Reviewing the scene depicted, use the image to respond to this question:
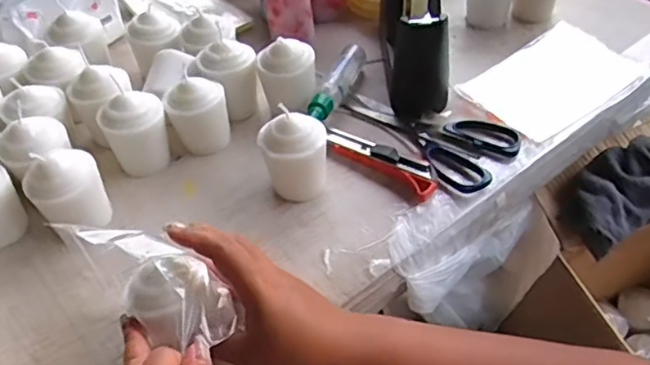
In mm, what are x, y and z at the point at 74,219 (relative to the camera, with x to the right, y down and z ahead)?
(-206, 33, 501)

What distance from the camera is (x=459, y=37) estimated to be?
28.25 inches

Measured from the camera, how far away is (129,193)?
55.9 cm

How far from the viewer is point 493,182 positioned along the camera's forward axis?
53.5 cm

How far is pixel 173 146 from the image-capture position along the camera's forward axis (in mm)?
587

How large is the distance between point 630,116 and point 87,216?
1.840 ft

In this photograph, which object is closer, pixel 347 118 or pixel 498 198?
pixel 498 198

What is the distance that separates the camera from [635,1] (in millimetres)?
726

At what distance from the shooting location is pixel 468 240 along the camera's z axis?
534 mm

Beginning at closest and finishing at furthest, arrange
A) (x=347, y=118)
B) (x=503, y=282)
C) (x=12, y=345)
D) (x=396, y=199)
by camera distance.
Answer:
(x=12, y=345)
(x=396, y=199)
(x=347, y=118)
(x=503, y=282)

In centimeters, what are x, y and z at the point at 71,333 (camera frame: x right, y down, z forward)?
(-19.2, 11.7, 45.4)

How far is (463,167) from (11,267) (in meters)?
0.40

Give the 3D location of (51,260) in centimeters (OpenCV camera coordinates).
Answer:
(-22.8, 6.8, 50.7)

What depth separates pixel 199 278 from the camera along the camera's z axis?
0.40 meters

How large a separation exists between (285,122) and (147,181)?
0.16m

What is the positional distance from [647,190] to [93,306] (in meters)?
0.56

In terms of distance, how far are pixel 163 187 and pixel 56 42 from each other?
0.21 m

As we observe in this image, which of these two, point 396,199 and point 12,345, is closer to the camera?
point 12,345

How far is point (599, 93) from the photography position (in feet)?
2.31

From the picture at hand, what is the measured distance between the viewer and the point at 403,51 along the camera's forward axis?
1.860ft

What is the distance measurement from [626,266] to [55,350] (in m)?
0.65

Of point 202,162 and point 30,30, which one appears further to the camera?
point 30,30

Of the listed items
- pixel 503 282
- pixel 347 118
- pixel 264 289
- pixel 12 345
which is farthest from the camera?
pixel 503 282
